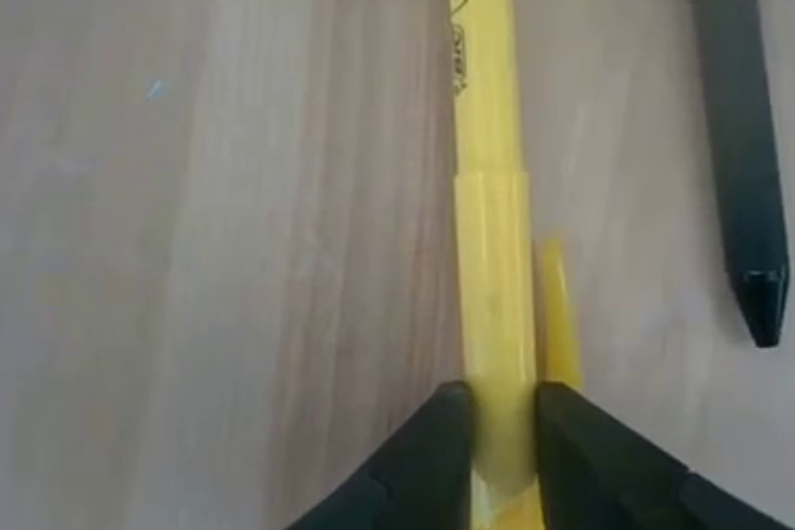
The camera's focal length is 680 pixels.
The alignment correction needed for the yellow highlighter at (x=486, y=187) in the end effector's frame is 0.2 cm to the left and 3.8 cm up.
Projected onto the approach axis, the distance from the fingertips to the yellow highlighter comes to 0.6 cm.
